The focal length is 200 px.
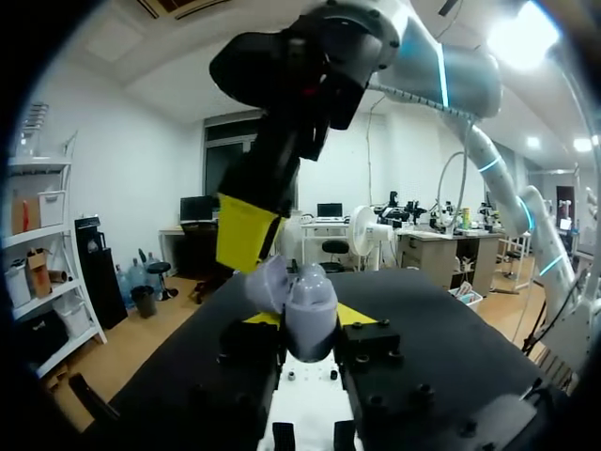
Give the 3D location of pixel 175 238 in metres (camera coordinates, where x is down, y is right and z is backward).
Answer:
(0.125, -2.032, -2.498)

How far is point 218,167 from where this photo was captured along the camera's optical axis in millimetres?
2971

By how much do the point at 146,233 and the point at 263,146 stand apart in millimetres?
2737

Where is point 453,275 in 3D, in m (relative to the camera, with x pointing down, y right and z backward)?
(0.393, 1.232, -1.335)

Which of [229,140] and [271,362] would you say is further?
[229,140]

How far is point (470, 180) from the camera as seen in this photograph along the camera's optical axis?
2279mm

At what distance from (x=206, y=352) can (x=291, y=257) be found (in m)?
2.517

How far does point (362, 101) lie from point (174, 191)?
10.234 feet

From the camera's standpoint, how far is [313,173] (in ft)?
9.250

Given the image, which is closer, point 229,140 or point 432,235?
point 432,235

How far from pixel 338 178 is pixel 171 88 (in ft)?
8.780

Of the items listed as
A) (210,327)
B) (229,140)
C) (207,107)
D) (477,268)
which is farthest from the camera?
(229,140)

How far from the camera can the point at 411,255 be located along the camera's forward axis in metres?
1.516

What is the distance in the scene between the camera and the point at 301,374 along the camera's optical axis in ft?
0.761

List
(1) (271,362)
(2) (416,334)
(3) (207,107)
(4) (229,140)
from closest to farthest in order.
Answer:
(1) (271,362) < (2) (416,334) < (3) (207,107) < (4) (229,140)

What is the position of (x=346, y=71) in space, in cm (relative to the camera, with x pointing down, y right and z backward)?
(-8.5, 2.0, -8.0)

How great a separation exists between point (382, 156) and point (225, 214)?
3090 millimetres

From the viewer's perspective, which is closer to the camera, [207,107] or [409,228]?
[409,228]

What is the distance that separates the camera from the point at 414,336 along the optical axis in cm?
29.8

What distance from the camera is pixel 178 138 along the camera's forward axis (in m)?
2.396

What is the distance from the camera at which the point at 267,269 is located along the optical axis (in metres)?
0.093

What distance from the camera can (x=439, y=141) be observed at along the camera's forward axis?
247.9cm

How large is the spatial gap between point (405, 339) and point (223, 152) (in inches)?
135.56
